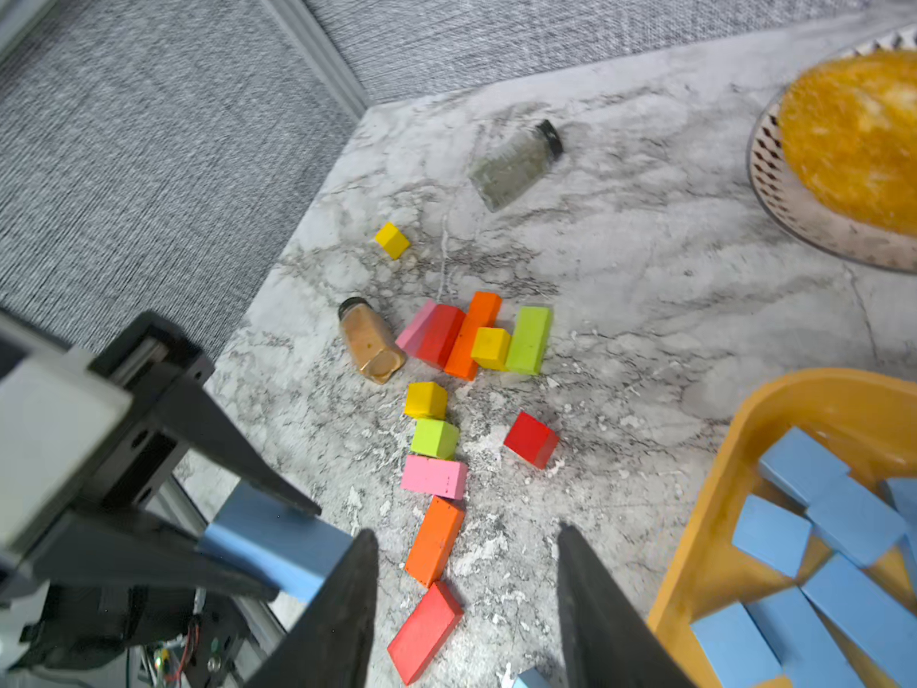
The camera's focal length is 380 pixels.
**Question:** If the image were spun a whole turn in its own plane, would the light blue block located at 769,534 lie to the left or right of the bottle located at 502,175?
**Answer:** right

**Question:** Would the light blue block located at 769,534 need a longer hook than the bottle located at 502,175 to pull it in to the camera?
**Answer:** no

**Question:** Would nudging the light blue block located at 769,534 a little to the left in the camera's view make the gap between the light blue block located at 769,534 and the gripper smaller or larger?
**Answer:** smaller

**Question:** Towing the bottle located at 502,175 and the light blue block located at 769,534 away from the lens together, is the bottle located at 502,175 the trailing one?
**Answer:** no

**Question:** If the yellow tray located at 900,428 gets towed away from the middle of the image, which side goes first, right or left?
**Answer:** right

**Question:** Suppose the yellow tray located at 900,428 gets bumped leftward in the photo. Does that move it toward the centre?
**Answer:** yes

